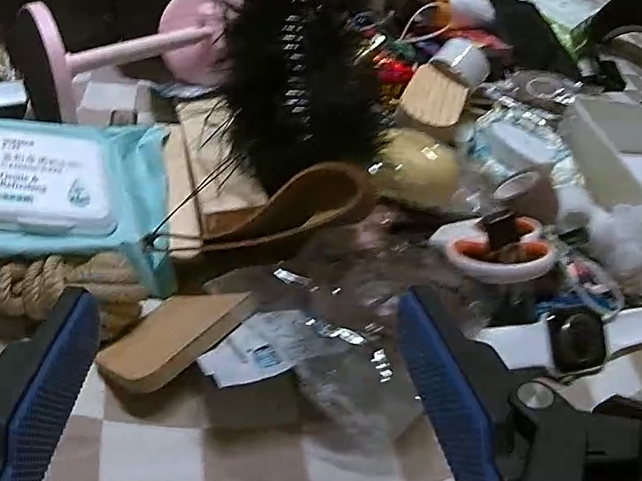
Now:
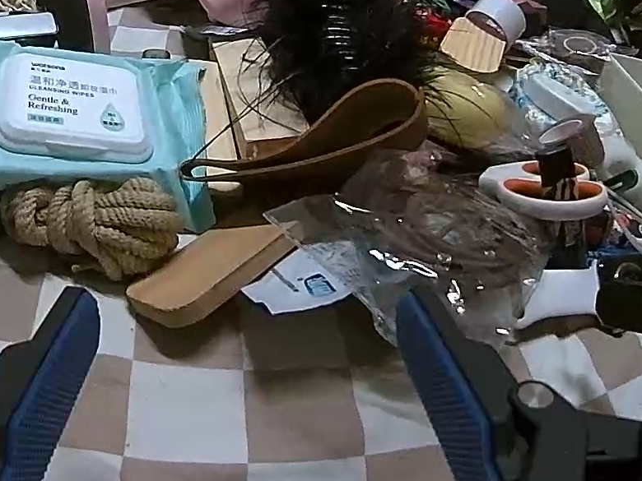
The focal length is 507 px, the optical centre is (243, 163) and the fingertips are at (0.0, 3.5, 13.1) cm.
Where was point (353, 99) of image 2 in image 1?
[300, 181]
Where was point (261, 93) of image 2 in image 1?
[221, 161]
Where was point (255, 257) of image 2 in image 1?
[215, 324]
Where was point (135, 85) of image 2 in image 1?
[100, 157]
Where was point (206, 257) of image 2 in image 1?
[169, 323]
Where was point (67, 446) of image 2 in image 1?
out of view
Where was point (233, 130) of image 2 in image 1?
[194, 200]
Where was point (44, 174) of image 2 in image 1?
[17, 251]
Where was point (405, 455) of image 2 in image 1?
out of view
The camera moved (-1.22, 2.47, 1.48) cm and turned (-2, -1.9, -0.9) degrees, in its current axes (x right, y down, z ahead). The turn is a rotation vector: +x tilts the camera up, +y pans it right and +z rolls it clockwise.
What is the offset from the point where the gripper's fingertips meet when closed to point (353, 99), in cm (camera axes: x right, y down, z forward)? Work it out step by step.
Match in image 1: (300, 181)
Lens distortion: small
Corrected for the turn = (300, 181) rotated by (2, 1.9, 0.9) degrees = (317, 164)
Parallax in y = 164 - 99 = 65 px
Pixels from centre = 164 - 163 = 1 px
Depth = (focal length × move down - pixels from centre × move ahead) / parallax = (507 × 2.47 - 1 × 1.48) / 65 = (1252.29 - 1.48) / 65 = 1250.81 / 65 = 19.2 cm
Right of the camera ≈ 4.3 cm
Down from the camera ≈ -2.5 cm
From the fingertips = (right, down, depth) - fingertips = (4.3, -2.5, 19.2) - (0.0, 3.5, 13.1) = (4.3, -6.0, 6.1) cm
Between the fingers? no
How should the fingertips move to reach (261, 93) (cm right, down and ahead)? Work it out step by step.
Match in image 1: (221, 161)
Lens distortion: small
Corrected for the turn = (221, 161) rotated by (2, 1.9, 0.9) degrees = (238, 143)
Parallax in y = 143 - 93 = 50 px
Pixels from centre = 143 - 163 = -20 px
Depth = (focal length × move down - pixels from centre × move ahead) / parallax = (507 × 2.47 - (-20) × 1.48) / 50 = (1252.29 - (-29.6)) / 50 = 1281.89 / 50 = 25.6 cm
Right of the camera = (x - centre x) × depth / focal length = (261 - 243) × 25.6 / 507 = 0.9 cm
Down from the camera = (y - centre y) × depth / focal length = (93 - 163) × 25.6 / 507 = -3.5 cm
From the fingertips = (right, down, depth) - fingertips = (0.9, -3.5, 25.6) - (0.0, 3.5, 13.1) = (0.9, -7.0, 12.5) cm
Between the fingers? no
